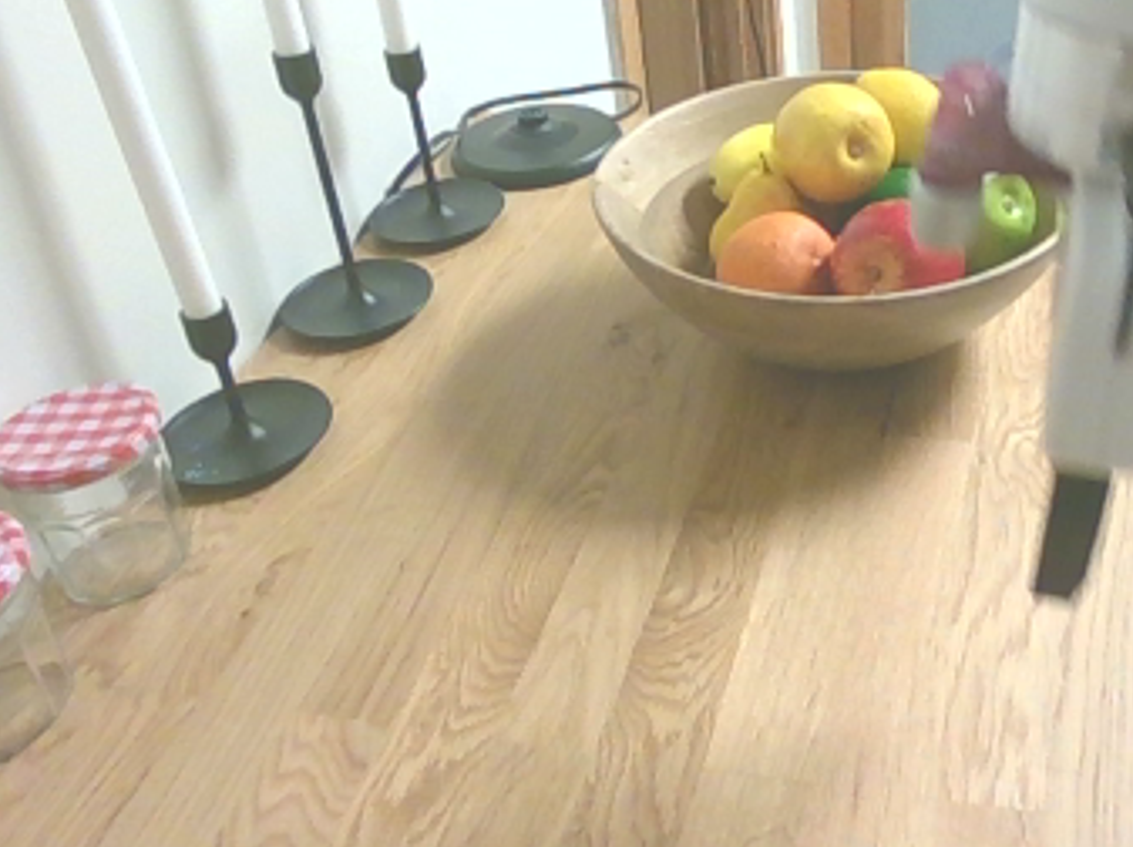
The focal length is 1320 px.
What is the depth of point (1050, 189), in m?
0.456
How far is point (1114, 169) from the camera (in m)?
0.420
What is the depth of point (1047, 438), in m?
0.410
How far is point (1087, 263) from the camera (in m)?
0.397
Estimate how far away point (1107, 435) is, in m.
0.403
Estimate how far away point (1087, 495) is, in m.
0.467
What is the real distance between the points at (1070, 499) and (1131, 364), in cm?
9.6
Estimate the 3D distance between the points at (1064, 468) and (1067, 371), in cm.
3.5
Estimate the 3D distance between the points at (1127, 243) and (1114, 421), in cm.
5.8
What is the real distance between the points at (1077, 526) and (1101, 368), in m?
0.107
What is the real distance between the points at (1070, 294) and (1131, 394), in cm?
3.6
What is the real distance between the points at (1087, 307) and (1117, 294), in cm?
1.2
